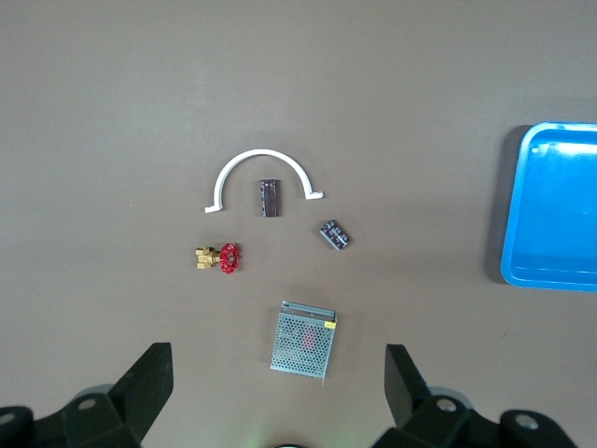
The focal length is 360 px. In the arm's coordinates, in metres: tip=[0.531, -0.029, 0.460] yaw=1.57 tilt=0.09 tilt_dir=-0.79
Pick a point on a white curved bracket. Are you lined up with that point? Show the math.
White curved bracket: at (310, 195)
Going straight down, the gripper lands at: (312, 223)
Gap right in the image ~ -0.002 m
Gap up in the image ~ 0.050 m
Image right, in the arm's axes = (cos(yaw), sin(yaw)) = (cos(1.57), sin(1.57)) = (0.001, 1.000)
Image up, in the arm's axes = (-sin(yaw), cos(yaw)) = (-1.000, 0.001)
Move = gap right * image right + gap up * image up = -0.002 * (0.001, 1.000) + 0.050 * (-1.000, 0.001) = (-0.050, -0.002) m
New position = tip + move = (0.531, -0.029) + (-0.050, -0.002) = (0.481, -0.031) m
Distance to move = sqrt((-0.050)**2 + (-0.002)**2) = 0.050 m
Lined up (within 0.02 m)? 0.050 >= 0.02, so no
